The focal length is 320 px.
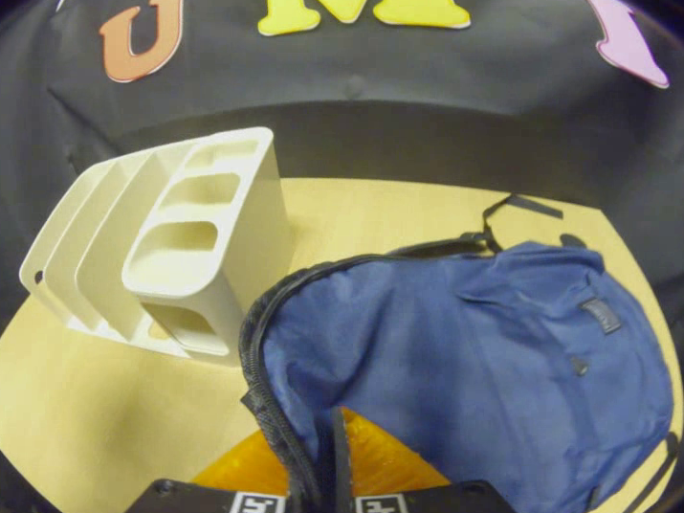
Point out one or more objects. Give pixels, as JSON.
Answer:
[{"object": "white shelf", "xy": [188, 245]}]

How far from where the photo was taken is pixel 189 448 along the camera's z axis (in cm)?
23.0

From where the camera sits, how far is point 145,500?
46 millimetres

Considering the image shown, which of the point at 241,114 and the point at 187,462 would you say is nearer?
the point at 187,462

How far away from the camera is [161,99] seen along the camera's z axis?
56.7 cm

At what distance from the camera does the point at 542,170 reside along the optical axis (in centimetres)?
50.0

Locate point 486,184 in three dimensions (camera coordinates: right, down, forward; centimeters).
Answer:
(28.6, -17.2, 56.9)

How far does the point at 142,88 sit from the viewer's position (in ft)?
1.805

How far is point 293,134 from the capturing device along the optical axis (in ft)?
1.926

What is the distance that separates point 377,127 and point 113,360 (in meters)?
0.605

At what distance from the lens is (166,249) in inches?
10.81

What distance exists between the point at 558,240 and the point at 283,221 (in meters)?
0.447

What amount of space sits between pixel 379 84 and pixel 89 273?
54.4cm

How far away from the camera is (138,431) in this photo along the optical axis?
0.812 feet

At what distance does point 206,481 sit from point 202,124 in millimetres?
731

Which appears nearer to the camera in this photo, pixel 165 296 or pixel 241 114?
pixel 165 296

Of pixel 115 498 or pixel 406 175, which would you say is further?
pixel 406 175

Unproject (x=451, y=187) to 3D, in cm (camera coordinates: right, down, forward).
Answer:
(21.8, -16.3, 59.5)
